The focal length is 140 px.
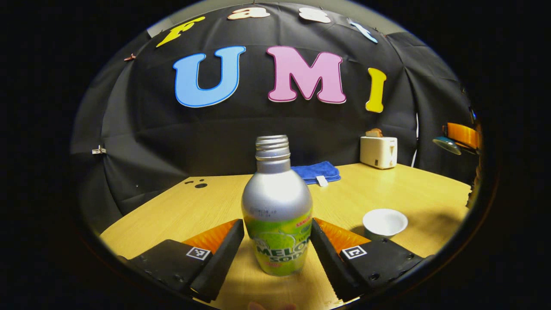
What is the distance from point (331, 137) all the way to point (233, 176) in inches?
17.35

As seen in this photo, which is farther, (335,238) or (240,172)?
(240,172)

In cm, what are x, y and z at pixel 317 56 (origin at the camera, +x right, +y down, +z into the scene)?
(18.0, -48.5, 41.1)

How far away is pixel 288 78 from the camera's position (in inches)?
17.17

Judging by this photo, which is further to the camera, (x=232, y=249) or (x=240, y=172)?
(x=240, y=172)

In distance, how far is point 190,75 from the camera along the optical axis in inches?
14.90

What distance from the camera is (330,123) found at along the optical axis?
0.512m

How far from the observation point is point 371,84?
46.5 cm

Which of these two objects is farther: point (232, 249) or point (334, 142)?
point (334, 142)

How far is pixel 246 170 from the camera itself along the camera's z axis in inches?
21.25

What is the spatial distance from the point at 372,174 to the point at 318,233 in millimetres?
449

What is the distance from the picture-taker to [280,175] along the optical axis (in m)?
0.105

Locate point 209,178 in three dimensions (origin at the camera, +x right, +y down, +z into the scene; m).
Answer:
(-0.269, 0.099, 0.510)

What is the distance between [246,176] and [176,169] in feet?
1.117

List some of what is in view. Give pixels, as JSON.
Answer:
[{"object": "upright silver-and-green metal water bottle", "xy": [277, 211]}]

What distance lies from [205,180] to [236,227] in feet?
1.479

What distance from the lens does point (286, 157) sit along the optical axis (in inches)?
4.17

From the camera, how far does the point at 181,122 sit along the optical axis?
449 mm
